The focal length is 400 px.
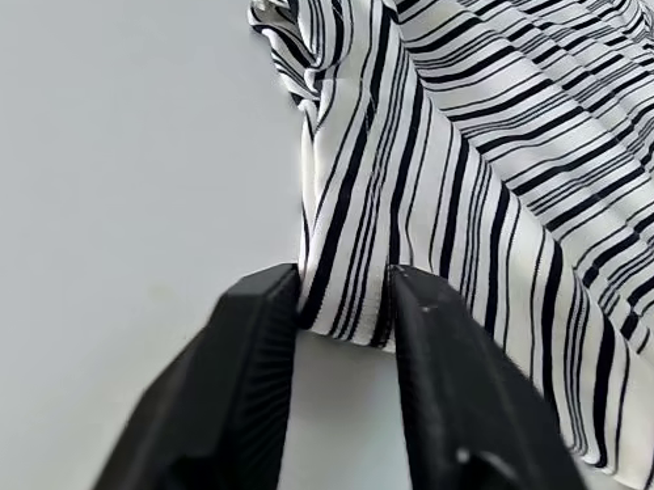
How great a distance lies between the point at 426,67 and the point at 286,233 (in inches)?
4.07

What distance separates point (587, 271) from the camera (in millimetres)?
140

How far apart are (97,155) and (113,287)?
3.7cm

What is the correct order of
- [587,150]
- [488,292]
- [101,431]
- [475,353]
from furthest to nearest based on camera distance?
1. [587,150]
2. [488,292]
3. [101,431]
4. [475,353]

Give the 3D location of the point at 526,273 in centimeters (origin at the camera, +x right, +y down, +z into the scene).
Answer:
(6.3, 0.9, 12.0)

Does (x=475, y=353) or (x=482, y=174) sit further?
(x=482, y=174)

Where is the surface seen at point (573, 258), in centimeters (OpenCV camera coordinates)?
(9.2, 0.5, 14.1)

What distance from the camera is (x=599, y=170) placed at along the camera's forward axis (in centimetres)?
16.3

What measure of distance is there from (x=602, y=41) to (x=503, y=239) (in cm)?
18.5

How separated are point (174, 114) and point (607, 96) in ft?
0.688

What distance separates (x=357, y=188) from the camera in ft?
0.368

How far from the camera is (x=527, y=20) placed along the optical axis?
20.9cm

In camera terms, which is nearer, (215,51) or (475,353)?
(475,353)

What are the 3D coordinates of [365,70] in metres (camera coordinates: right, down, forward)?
(0.012, -0.056, 0.129)

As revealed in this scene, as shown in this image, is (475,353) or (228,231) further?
(228,231)

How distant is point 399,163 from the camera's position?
123 millimetres

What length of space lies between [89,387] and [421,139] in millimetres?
112

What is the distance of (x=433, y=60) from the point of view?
166 millimetres

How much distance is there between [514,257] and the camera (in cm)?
12.2

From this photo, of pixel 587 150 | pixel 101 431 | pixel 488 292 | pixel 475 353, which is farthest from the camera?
pixel 587 150

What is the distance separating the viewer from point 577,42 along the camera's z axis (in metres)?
0.215

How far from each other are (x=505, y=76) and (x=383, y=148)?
0.288 feet

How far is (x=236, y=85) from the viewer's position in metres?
0.132
